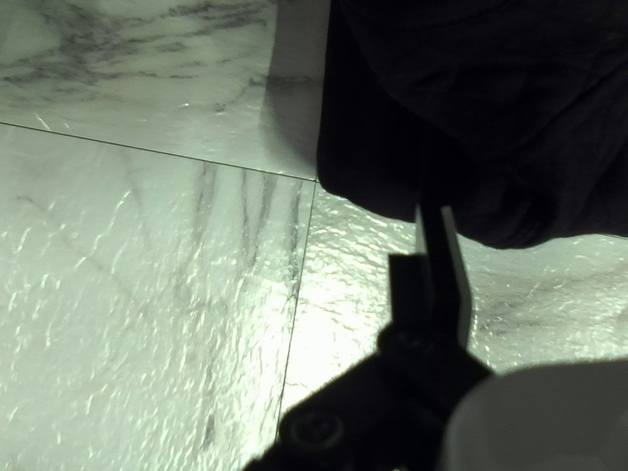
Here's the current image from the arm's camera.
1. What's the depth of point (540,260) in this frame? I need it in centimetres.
roughly 30.9 centimetres
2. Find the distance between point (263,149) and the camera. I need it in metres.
roughly 0.248 metres
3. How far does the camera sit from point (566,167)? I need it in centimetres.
roughly 18.5 centimetres
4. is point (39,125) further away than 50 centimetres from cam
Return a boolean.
false
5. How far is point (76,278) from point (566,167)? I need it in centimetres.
roughly 17.6 centimetres
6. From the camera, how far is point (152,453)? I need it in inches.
roughly 9.5 inches
